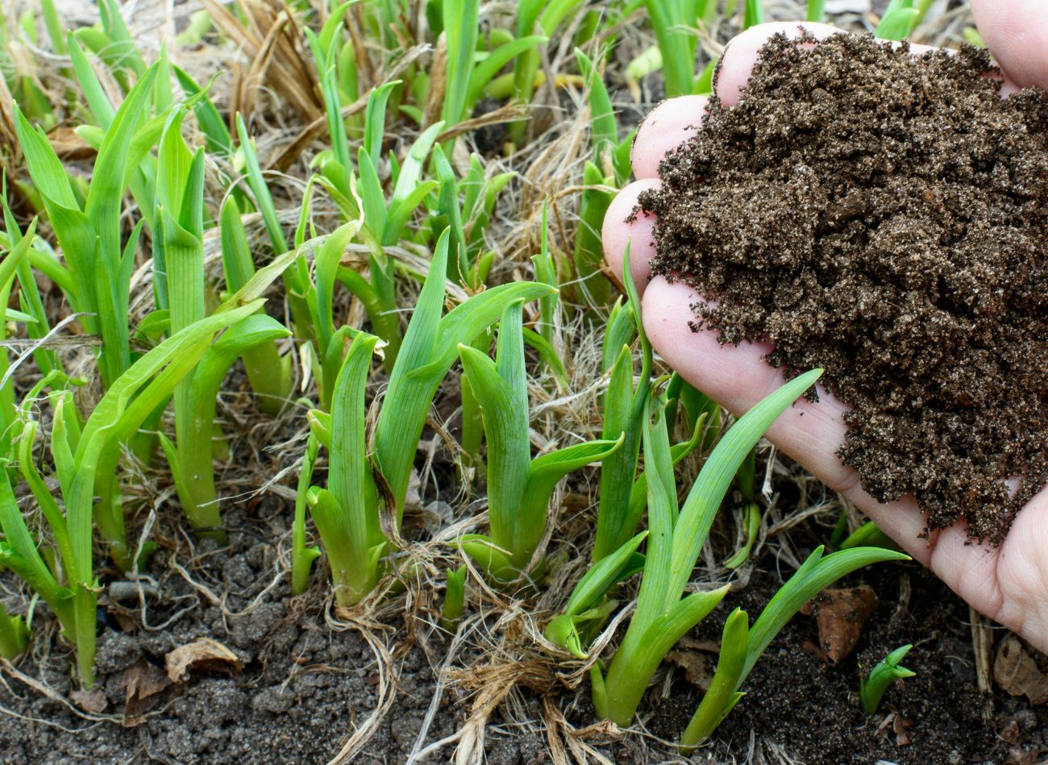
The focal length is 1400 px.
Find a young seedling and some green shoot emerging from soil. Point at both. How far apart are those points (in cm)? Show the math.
Young seedling: at (191, 311), depth ≈ 30.0 cm
Green shoot emerging from soil: at (883, 678), depth ≈ 30.1 cm
Difference in the image plane ≈ 16.8 cm
Depth difference = 30.1 − 30.0 = 0.1 cm
Straight-line distance = √(difference in the image plane² + depth difference²) = √(16.8² + 0.1²) = 16.8 cm
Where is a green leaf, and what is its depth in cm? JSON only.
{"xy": [806, 590], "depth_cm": 28.2}
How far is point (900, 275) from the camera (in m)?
0.304
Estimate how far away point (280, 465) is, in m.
0.347
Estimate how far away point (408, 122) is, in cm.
43.5
